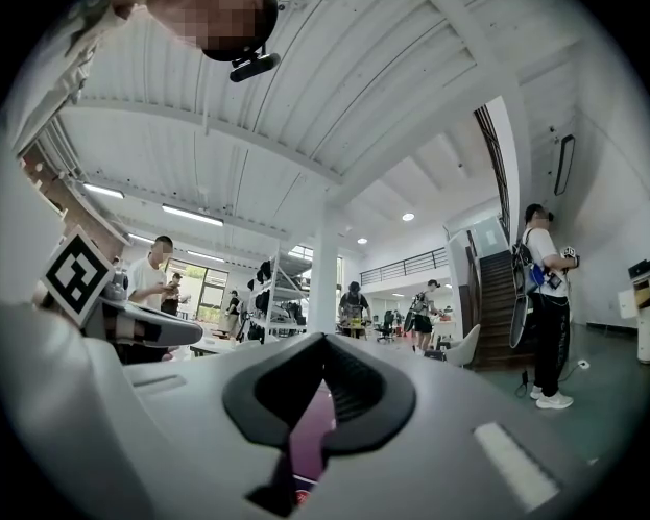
Q1. Distance of the spot at pixel (370, 152) from camera < 300 cm?
A: Yes B: No
A1. A

Q2. How far are the spot at pixel (299, 268) and the spot at pixel (466, 323) from each other?
A: 413 cm B: 167 cm C: 106 cm D: 262 cm
A2. D

Q3. I'd like the distance from the camera to the spot at pixel (194, 221).
A: 300 cm B: 442 cm
A3. A

Q4. What distance is the spot at pixel (299, 268) from the camera at?
A: 2205 cm B: 227 cm C: 1034 cm D: 485 cm
A4. B

Q5. At what distance from the camera does the spot at pixel (332, 216) appear?
A: 207 cm B: 429 cm C: 887 cm
A5. A

Q6. Which has the lower depth value, the spot at pixel (227, 131) or the spot at pixel (466, 323)?
A: the spot at pixel (466, 323) B: the spot at pixel (227, 131)
A6. B

Q7. Distance between the spot at pixel (227, 131) and the spot at pixel (332, 216) please
A: 157 cm B: 74 cm
A7. A

